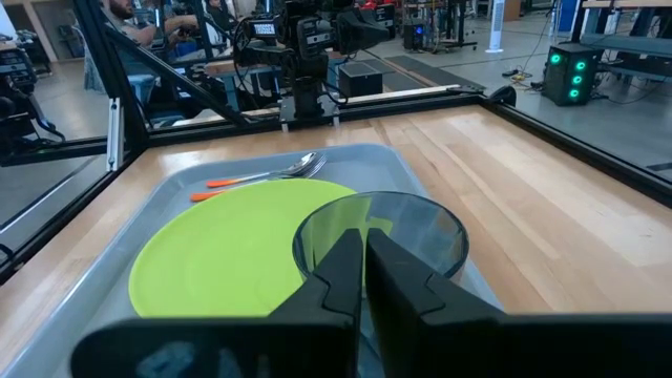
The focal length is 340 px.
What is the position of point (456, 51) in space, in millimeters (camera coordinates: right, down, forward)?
(1890, -2142, 5301)

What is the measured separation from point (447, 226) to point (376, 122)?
0.570m

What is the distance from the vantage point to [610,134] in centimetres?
258.5

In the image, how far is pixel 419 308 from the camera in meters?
0.062

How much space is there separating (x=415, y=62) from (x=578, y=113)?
8.405 feet

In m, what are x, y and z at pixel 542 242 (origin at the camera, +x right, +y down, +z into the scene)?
(0.201, 0.052, 0.329)

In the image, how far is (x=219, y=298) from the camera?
29.5 cm

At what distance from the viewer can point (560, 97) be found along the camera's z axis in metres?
3.280

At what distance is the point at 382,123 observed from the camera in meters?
0.701

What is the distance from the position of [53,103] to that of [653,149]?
5.590 meters

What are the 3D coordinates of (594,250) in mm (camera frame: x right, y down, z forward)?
(239, 57, 311)

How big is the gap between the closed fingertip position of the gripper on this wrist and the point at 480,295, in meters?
0.189

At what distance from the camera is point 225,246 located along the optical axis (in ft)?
1.193

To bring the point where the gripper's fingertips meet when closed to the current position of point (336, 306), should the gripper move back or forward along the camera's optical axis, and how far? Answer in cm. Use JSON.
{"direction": "back", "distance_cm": 4.9}

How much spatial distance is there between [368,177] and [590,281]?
11.10 inches

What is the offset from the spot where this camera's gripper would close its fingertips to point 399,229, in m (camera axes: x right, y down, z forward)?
(0.022, 0.002, 0.064)

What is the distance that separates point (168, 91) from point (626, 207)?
2.272 meters

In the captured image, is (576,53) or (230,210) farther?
(576,53)

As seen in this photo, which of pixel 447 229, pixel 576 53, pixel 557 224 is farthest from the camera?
pixel 576 53

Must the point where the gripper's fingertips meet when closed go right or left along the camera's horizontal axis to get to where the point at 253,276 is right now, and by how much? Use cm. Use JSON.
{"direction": "left", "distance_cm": 8.7}

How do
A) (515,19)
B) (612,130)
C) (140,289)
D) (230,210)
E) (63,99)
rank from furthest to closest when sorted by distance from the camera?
(515,19)
(63,99)
(612,130)
(230,210)
(140,289)

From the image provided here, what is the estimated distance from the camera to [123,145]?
0.670 m

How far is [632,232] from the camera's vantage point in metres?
0.325

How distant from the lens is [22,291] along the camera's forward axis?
1.166 ft

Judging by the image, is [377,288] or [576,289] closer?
[377,288]

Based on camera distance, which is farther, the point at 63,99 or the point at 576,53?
the point at 63,99

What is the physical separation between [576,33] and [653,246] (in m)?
4.182
